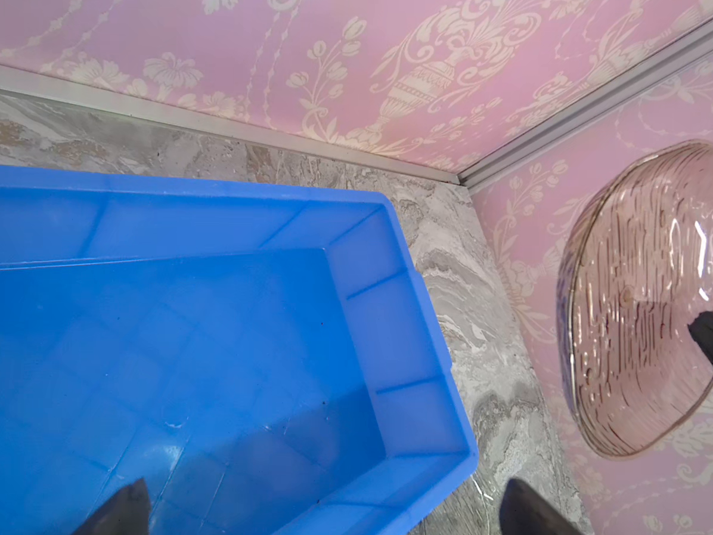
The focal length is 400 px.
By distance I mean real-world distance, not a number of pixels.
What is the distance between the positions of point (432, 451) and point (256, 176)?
30.7cm

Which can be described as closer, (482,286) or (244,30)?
(244,30)

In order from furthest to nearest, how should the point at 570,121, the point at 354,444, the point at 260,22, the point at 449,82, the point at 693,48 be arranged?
1. the point at 570,121
2. the point at 693,48
3. the point at 449,82
4. the point at 354,444
5. the point at 260,22

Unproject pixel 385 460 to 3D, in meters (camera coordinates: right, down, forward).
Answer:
(0.027, 0.179, 0.399)

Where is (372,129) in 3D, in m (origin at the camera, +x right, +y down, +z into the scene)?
(0.020, -0.178, 0.565)

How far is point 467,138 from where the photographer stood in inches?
27.03

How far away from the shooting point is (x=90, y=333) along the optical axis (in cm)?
25.6

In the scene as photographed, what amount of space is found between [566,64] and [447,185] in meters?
0.23

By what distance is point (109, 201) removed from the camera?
21.7 centimetres

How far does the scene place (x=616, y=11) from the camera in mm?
496

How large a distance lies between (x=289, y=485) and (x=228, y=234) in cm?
19.6

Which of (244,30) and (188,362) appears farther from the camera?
(244,30)

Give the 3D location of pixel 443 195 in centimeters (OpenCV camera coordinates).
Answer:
(14.4, -11.3, 69.9)

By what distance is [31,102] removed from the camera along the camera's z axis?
0.944 ft

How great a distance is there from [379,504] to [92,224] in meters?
0.27

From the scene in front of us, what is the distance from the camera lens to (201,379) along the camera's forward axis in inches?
11.72

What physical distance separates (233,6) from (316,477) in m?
0.37

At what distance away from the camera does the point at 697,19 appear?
0.57 meters

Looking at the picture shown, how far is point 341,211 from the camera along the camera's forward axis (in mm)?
362

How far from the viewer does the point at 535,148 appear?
73.9 cm

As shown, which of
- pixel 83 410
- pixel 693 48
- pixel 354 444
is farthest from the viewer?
pixel 693 48

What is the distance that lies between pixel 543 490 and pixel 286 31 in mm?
641
